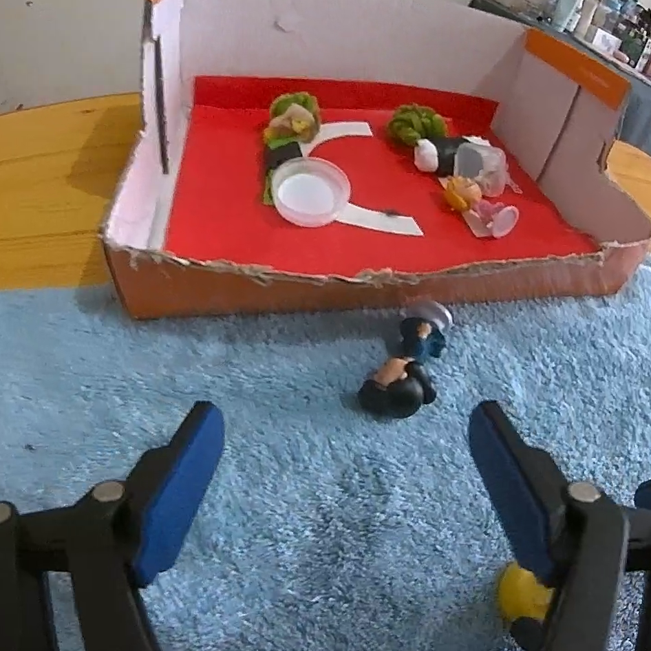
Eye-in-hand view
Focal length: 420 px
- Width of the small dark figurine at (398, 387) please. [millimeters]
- roughly 28 millimeters
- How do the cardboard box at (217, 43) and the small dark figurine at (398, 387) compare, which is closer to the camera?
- the small dark figurine
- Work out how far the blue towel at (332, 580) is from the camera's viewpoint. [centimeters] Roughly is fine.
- roughly 12 centimeters
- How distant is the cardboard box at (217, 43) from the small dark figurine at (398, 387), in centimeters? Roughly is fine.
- roughly 27 centimeters
